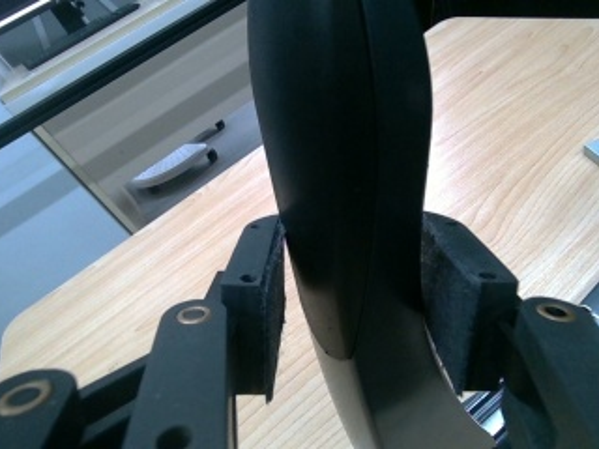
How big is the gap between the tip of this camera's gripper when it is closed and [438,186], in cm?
30.1

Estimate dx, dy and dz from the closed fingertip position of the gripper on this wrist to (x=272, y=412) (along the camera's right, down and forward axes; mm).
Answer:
(-32, 127, 176)

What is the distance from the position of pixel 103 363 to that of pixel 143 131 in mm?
1200

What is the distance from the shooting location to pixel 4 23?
145.8 cm

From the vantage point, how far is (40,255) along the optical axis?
1364mm

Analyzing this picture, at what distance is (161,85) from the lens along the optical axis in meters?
1.416

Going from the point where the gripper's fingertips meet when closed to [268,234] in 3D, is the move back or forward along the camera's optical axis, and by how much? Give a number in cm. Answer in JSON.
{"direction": "back", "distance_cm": 1.9}

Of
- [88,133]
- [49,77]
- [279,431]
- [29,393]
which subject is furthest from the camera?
[88,133]

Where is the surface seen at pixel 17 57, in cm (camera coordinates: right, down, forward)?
(-118.9, -70.7, 173.1)

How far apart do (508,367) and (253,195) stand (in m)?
0.453

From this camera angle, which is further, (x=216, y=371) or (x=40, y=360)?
(x=40, y=360)

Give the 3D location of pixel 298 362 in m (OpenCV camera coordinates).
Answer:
(-0.001, 0.105, 0.309)

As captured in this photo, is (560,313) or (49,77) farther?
(49,77)

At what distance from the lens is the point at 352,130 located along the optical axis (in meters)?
0.070

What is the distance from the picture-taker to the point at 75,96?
100.2cm

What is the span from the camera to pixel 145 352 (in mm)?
385

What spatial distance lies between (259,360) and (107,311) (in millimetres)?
437

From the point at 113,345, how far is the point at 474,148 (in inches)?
16.27

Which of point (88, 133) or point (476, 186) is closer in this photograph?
point (476, 186)

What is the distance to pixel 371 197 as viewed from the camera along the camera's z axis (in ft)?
0.245

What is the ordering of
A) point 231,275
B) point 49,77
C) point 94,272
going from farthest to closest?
1. point 49,77
2. point 94,272
3. point 231,275

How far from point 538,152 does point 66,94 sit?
40.62 inches

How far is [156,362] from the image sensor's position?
0.059m

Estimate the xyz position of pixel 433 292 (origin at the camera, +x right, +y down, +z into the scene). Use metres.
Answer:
(0.030, 0.015, 0.090)

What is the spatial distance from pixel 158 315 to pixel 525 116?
424 mm

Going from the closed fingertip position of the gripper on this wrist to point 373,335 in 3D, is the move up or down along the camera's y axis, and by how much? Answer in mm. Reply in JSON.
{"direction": "down", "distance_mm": 17}

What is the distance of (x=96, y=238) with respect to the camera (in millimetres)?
1443
